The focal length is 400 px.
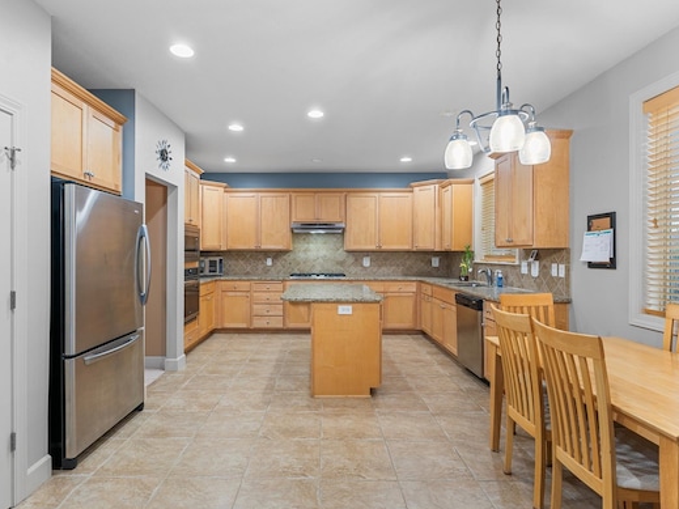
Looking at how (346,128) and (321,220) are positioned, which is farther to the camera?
(321,220)

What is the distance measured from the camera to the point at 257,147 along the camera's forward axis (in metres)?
5.39

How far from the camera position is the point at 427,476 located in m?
2.38

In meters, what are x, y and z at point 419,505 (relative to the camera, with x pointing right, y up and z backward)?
(0.41, -1.32, -2.11)

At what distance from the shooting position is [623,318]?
3.13 meters

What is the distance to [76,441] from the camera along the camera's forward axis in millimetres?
2350

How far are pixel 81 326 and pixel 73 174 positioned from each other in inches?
40.1

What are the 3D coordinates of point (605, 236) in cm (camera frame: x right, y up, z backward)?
(207, 14, -327)

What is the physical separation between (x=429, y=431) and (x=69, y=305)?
260 centimetres

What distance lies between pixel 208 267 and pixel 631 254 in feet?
18.3

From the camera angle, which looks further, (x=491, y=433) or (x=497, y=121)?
(x=491, y=433)

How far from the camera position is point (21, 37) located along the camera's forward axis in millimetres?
2046

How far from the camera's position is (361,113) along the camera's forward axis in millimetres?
4121

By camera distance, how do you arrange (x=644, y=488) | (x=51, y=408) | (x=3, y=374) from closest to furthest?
(x=644, y=488)
(x=3, y=374)
(x=51, y=408)

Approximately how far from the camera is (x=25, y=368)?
2.04 meters

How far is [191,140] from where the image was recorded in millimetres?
4982

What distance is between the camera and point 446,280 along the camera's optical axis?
621cm

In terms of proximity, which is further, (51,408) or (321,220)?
(321,220)

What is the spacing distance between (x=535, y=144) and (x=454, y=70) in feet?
4.25

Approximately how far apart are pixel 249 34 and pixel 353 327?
8.11 feet

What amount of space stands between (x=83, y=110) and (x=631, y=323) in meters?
4.21

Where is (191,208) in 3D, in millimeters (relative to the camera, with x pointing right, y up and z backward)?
(-1923, 591, -5016)

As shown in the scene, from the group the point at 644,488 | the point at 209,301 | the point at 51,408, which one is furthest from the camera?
the point at 209,301
